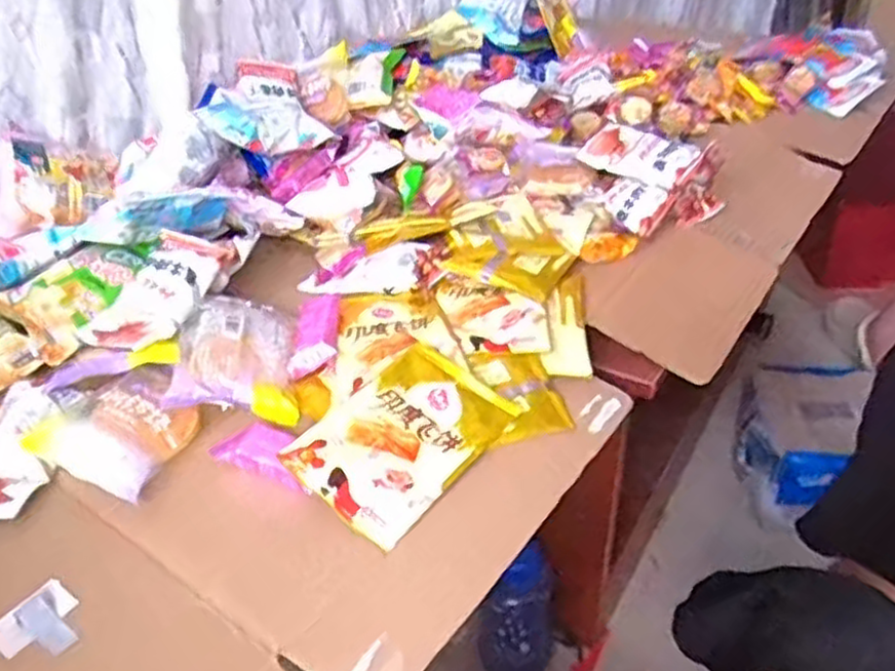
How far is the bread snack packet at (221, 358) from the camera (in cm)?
61.7
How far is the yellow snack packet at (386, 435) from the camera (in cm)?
55.7
